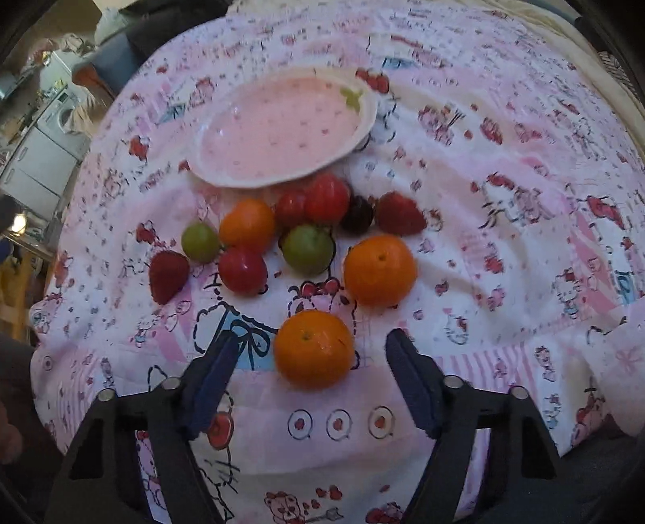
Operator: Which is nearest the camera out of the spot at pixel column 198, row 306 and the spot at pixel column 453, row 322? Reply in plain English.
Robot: The nearer one is the spot at pixel column 453, row 322.
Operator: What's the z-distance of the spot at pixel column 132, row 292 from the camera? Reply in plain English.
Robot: About 18.3 centimeters from the camera.
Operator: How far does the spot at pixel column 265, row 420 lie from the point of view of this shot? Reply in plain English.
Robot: Its depth is about 12.3 centimeters.
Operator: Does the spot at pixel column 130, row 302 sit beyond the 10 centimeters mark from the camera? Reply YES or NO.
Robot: YES
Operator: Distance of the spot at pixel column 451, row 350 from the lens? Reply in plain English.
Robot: Depth: 12.4 centimeters.
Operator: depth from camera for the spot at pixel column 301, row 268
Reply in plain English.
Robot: 15.9 centimeters or so.
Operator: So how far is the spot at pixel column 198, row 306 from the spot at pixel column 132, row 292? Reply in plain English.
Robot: Best guess: 9.6 centimeters.
